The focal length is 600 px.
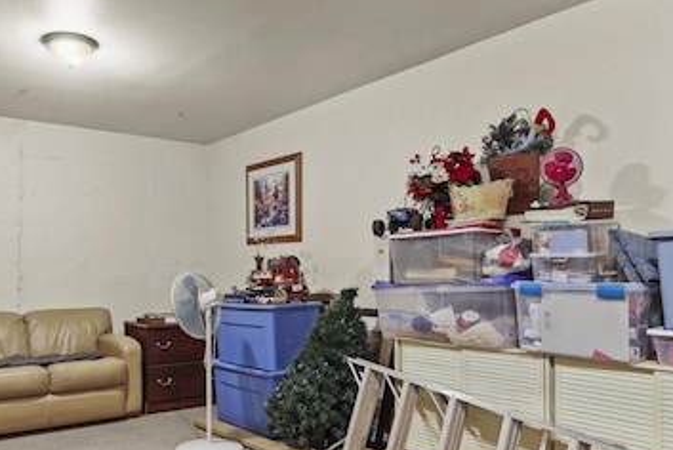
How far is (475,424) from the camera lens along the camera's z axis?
3117mm

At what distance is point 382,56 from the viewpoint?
387 centimetres

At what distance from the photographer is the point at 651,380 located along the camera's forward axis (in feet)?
8.32

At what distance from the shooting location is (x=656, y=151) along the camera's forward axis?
2.98 m

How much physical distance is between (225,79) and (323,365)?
2.06 meters

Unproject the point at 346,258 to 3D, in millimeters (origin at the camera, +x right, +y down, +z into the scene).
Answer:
(55, 257, 4493)

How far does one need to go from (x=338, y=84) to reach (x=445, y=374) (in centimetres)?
221

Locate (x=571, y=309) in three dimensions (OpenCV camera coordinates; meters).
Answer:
(1.00, 0.38, 2.72)

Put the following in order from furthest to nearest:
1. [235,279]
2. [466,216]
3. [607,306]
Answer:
1. [235,279]
2. [466,216]
3. [607,306]

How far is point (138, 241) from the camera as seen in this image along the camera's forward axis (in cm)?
555

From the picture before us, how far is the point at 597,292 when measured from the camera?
2634 millimetres

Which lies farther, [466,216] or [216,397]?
[216,397]

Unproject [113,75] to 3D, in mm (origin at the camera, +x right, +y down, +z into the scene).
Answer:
(-1511, -1005, 3964)

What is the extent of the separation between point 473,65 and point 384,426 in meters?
2.25

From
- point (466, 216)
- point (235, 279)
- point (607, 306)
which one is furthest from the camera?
point (235, 279)

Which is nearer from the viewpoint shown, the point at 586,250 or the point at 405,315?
the point at 586,250

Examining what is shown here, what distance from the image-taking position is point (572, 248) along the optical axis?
2.81 meters

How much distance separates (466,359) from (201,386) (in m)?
2.66

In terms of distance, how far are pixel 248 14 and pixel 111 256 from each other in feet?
10.1

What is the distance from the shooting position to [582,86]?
3252 millimetres

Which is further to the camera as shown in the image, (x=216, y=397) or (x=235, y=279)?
(x=235, y=279)

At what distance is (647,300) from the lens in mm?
2607

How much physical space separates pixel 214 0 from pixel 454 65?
1.57m
